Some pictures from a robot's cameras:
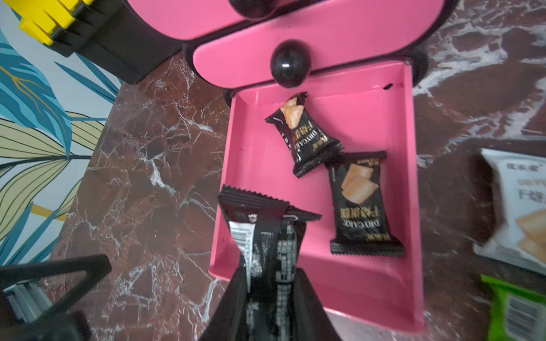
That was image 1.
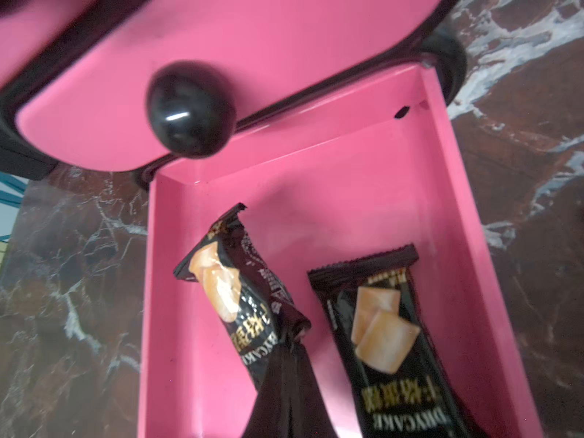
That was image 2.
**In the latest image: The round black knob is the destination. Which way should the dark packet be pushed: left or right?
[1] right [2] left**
2

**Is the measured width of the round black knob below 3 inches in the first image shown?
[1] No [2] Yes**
2

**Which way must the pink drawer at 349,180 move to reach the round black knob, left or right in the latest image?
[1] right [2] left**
2

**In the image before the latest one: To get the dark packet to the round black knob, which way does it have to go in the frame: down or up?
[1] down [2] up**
2

